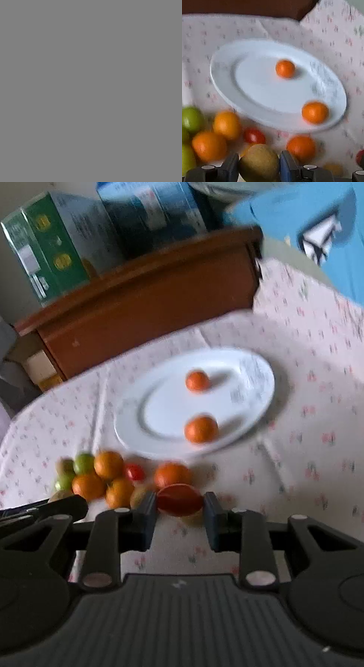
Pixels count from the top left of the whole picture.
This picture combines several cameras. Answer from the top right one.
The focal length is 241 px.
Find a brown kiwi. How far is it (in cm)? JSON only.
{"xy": [259, 164], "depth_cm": 13.7}
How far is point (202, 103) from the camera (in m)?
0.286
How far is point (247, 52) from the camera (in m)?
0.382
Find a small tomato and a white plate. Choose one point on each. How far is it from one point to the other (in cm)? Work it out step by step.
Small tomato: pixel (254, 135), depth: about 25.0 cm
White plate: pixel (260, 88), depth: about 32.8 cm
Difference in the image plane: about 5.2 cm
Depth difference = 32.8 - 25.0 = 7.8 cm
Distance = sqrt(difference in the image plane^2 + depth difference^2) = sqrt(5.2^2 + 7.8^2) = 9.4 cm
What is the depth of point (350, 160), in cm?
26.7
